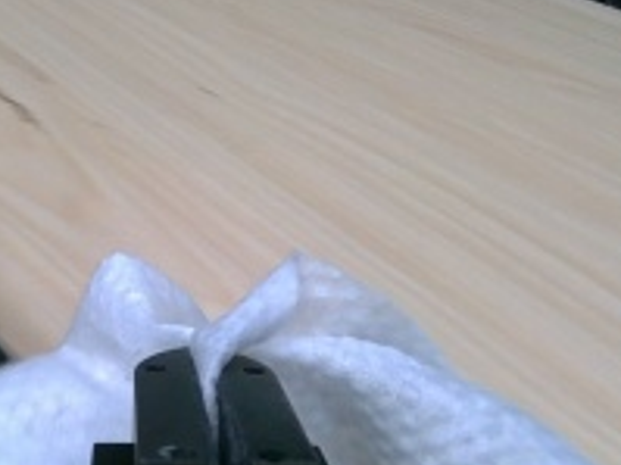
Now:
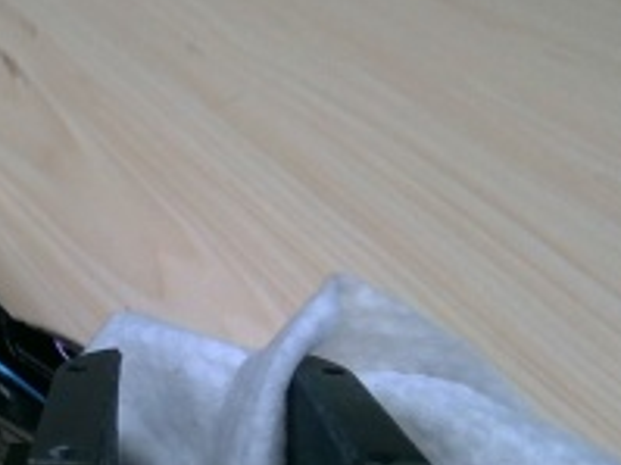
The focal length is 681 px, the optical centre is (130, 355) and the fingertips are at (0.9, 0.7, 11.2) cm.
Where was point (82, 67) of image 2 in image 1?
[99, 114]
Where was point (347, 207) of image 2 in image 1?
[382, 246]
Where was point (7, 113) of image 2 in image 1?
[25, 163]
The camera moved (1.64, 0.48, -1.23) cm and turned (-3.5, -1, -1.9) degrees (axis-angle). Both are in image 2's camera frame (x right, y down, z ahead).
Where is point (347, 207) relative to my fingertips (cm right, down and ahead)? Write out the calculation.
Same point in image 1: (382, 246)
Lens distortion: small
Without the rotation = (382, 246) rotated by (3.5, 1, 1.9) degrees = (403, 211)
Parallax in x = 403 - 347 = 56 px
Pixels from centre = 403 - 130 = 273 px
Depth = (focal length * move right - pixels from centre * move ahead) / parallax = (681 * 1.64 - 273 * (-1.23)) / 56 = (1116.84 - (-335.79)) / 56 = 1452.63 / 56 = 25.9 cm
Right of the camera = (x - centre x) * depth / focal length = (347 - 130) * 25.9 / 681 = 8.3 cm
Down from the camera = (y - centre y) * depth / focal length = (207 - 355) * 25.9 / 681 = -5.6 cm
From the fingertips = (right, down, depth) - fingertips = (8.3, -5.6, 25.9) - (0.9, 0.7, 11.2) = (7.4, -6.3, 14.7) cm
Between the fingers? no
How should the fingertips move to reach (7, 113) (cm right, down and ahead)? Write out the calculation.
Same point in image 1: (25, 163)
Lens distortion: small
Without the rotation = (25, 163) rotated by (3.5, 1, 1.9) degrees = (42, 115)
Parallax in x = 42 - 7 = 35 px
Pixels from centre = 42 - 130 = -88 px
Depth = (focal length * move right - pixels from centre * move ahead) / parallax = (681 * 1.64 - (-88) * (-1.23)) / 35 = (1116.84 - 108.24) / 35 = 1008.6 / 35 = 28.8 cm
Right of the camera = (x - centre x) * depth / focal length = (7 - 130) * 28.8 / 681 = -5.2 cm
Down from the camera = (y - centre y) * depth / focal length = (113 - 355) * 28.8 / 681 = -10.2 cm
From the fingertips = (right, down, depth) - fingertips = (-5.2, -10.2, 28.8) - (0.9, 0.7, 11.2) = (-6.1, -10.9, 17.6) cm
Between the fingers? no
